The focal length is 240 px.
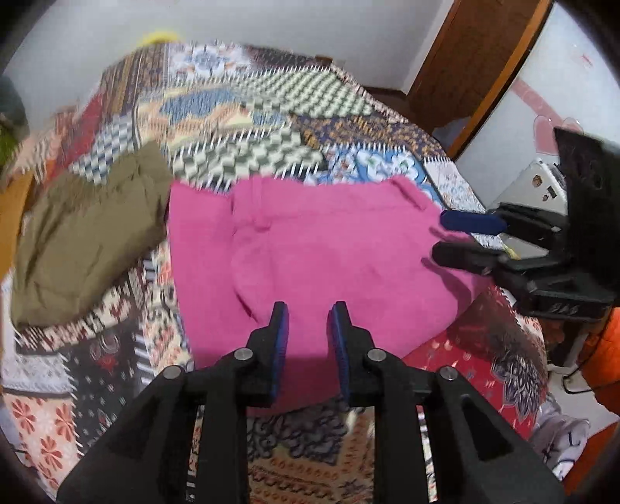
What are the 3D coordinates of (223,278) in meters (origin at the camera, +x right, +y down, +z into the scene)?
(-0.055, 0.018, 0.140)

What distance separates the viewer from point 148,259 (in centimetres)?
16.6

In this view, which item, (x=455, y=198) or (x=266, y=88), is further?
(x=266, y=88)

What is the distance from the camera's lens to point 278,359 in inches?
3.15

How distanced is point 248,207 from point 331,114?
12.57 inches

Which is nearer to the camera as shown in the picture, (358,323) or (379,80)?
(358,323)

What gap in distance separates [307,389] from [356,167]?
0.254 metres

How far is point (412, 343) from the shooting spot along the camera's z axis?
12.6cm

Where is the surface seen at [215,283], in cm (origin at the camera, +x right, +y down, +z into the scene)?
(-5.9, 2.1, 13.7)

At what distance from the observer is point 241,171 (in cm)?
22.8

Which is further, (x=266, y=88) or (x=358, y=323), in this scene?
(x=266, y=88)

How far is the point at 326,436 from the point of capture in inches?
4.08

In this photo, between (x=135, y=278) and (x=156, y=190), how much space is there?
9.0cm

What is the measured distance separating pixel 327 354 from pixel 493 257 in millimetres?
109

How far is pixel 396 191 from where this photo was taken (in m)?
0.229

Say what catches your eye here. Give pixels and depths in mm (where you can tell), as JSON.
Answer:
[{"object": "olive garment", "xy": [85, 237]}, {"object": "orange sleeve", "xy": [605, 357]}, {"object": "patchwork bedspread", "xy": [248, 116], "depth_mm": 281}]

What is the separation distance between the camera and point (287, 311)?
0.389 ft

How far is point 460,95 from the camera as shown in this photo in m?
1.366
